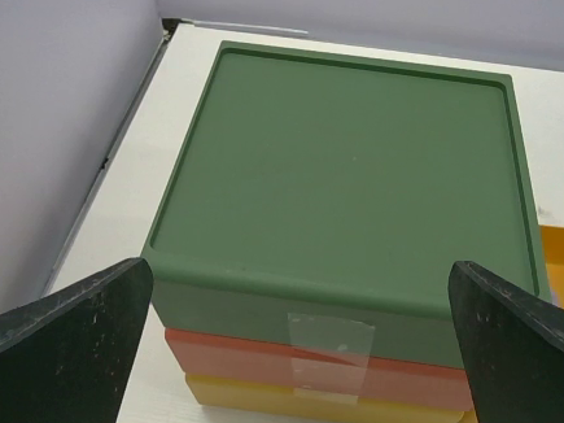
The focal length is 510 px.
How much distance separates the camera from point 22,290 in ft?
1.704

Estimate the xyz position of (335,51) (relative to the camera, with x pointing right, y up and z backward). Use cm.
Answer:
(7.7, 23.0, -72.3)

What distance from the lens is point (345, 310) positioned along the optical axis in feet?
0.789

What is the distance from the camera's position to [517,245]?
24.9 cm

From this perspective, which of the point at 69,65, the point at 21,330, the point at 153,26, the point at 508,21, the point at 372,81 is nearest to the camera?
the point at 21,330

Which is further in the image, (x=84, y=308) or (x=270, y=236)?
(x=270, y=236)

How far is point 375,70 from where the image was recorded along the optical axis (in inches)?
13.07

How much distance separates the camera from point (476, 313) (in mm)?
123

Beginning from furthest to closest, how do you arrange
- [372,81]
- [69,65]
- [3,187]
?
[69,65]
[3,187]
[372,81]

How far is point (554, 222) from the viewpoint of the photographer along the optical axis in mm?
514

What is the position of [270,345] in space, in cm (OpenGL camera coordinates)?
(-0.6, -7.7, -29.1)

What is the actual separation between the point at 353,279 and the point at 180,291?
8.4cm

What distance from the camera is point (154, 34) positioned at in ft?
2.495

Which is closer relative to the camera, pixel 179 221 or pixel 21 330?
pixel 21 330

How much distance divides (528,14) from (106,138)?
58.3 centimetres

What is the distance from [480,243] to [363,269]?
0.062m

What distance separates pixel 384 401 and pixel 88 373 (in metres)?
0.263

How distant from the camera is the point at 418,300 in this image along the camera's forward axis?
0.233m

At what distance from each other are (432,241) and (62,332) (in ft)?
0.627

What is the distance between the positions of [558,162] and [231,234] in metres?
0.468

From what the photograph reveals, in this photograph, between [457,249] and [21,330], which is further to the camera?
[457,249]

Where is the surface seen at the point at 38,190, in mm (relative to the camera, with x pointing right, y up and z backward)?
(-243, 21, -524)

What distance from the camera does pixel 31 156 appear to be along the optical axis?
507 millimetres
